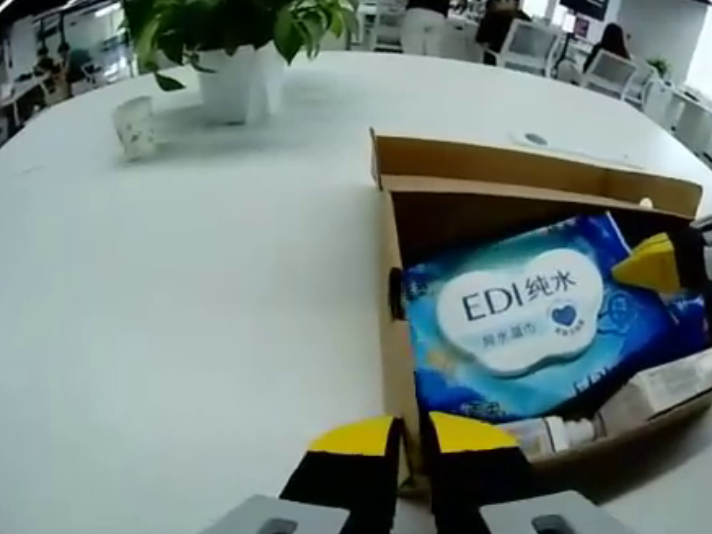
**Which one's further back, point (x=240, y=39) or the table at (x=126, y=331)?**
point (x=240, y=39)

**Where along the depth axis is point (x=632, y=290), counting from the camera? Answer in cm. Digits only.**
17.0

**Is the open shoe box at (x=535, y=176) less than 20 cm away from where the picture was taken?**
nope

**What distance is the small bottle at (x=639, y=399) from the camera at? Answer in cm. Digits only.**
12.7

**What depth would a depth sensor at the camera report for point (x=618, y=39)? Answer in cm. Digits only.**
191.7

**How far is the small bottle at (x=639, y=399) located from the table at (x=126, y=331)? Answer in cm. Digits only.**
35.6

